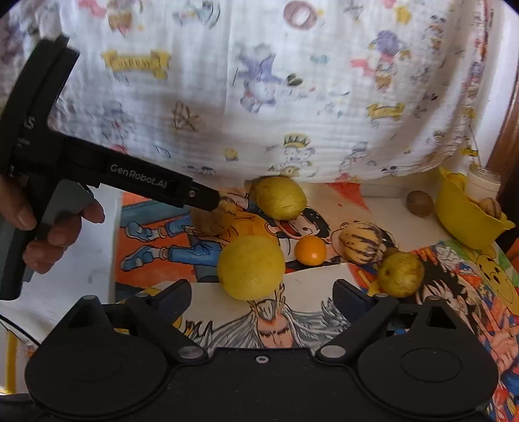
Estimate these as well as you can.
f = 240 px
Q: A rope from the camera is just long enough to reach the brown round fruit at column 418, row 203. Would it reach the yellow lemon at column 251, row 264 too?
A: yes
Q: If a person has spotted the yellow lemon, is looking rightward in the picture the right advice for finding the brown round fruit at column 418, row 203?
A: yes
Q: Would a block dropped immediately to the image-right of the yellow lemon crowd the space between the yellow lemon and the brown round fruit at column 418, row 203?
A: yes
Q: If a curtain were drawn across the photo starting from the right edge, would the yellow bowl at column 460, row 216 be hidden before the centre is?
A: yes
